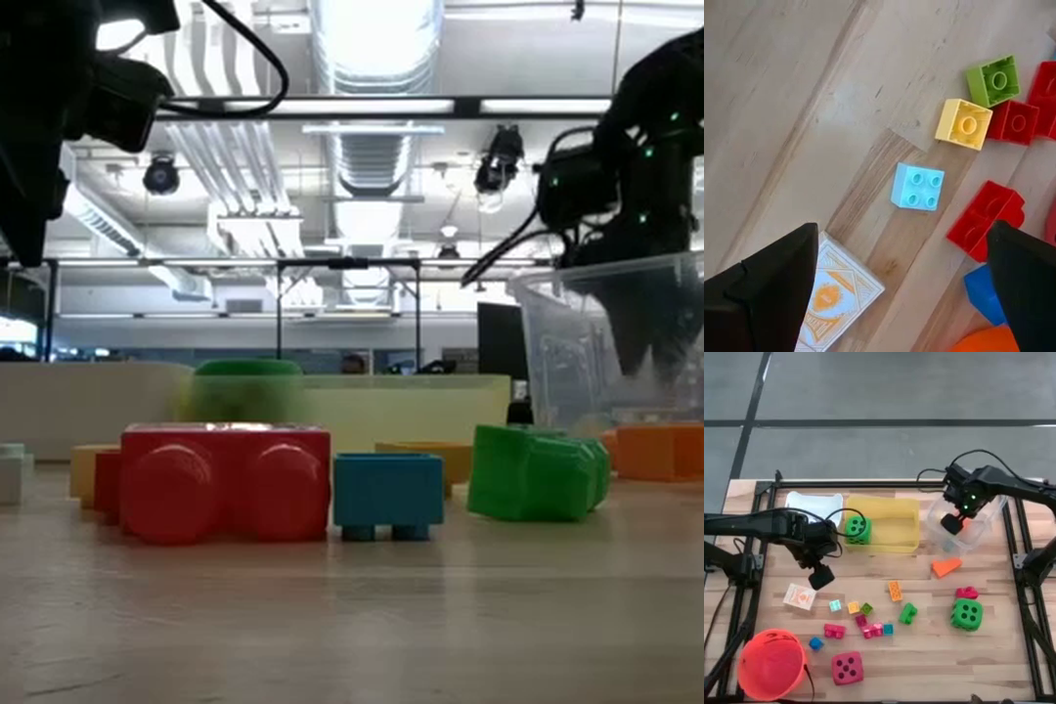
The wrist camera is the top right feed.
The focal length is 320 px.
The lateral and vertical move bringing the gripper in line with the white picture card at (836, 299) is 1 inch to the left and 4 inches down.
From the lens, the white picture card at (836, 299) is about 9 inches away.
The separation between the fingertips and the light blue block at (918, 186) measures 5 inches.
